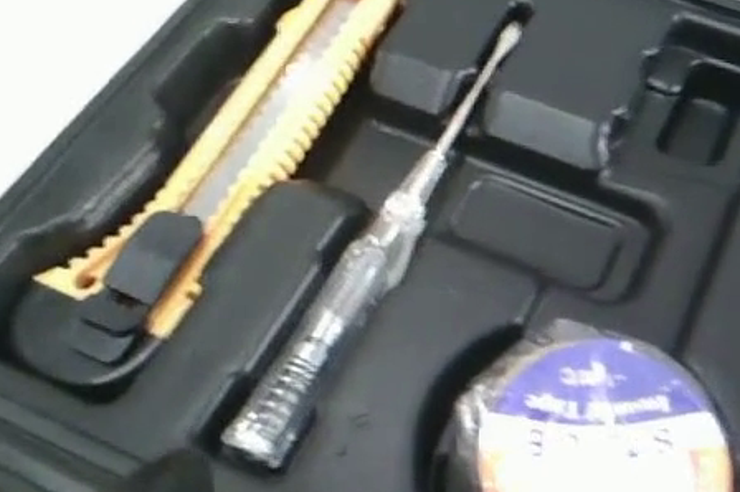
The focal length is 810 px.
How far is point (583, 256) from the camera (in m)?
0.20
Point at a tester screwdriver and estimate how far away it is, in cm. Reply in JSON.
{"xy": [271, 421], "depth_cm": 16.5}
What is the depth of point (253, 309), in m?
0.18
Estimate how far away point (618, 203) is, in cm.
20.9
